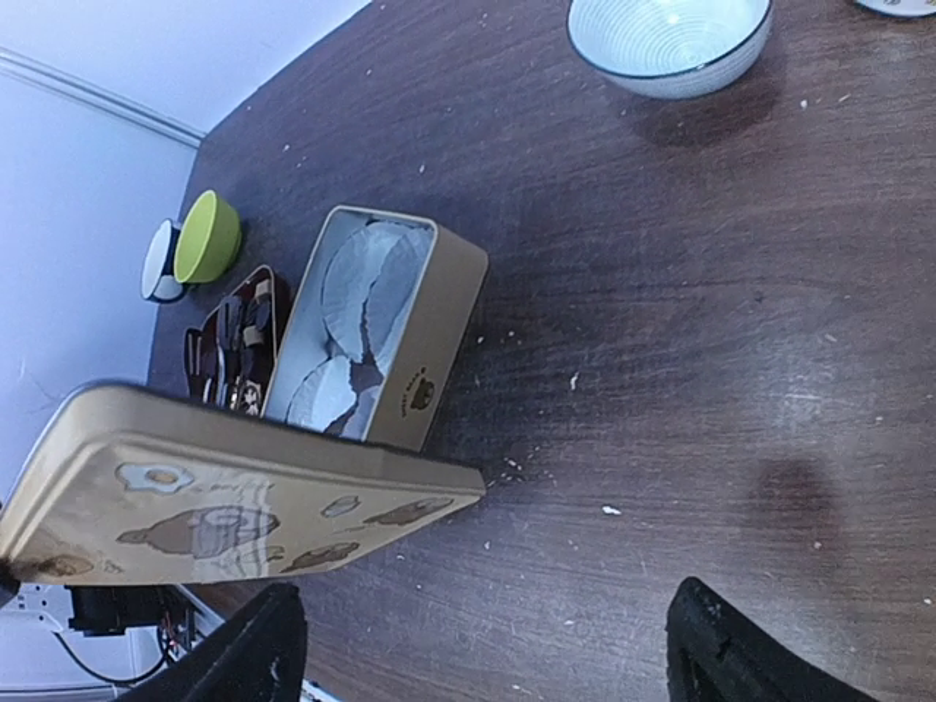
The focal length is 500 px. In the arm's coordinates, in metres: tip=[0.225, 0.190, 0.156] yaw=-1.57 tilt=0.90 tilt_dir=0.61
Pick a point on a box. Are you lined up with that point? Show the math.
Box: pixel (395, 417)
Spot straight below the gripper: (672, 535)
Gap right in the image ≈ -0.141 m
Gap up in the image ≈ 0.068 m
Image right, in the arm's axes = (cos(yaw), sin(yaw)) = (cos(-1.57), sin(-1.57)) = (0.001, -1.000)
Image up, in the arm's axes = (-sin(yaw), cos(yaw)) = (1.000, 0.001)
Move = gap right * image right + gap up * image up = -0.141 * (0.001, -1.000) + 0.068 * (1.000, 0.001) = (0.068, 0.141) m
Target = tip + move = (0.225, 0.190) + (0.068, 0.141) = (0.293, 0.331) m
Length of the move = sqrt(0.068^2 + 0.141^2) = 0.157 m
Lined up (within 0.02 m)? 0.157 >= 0.02, so no
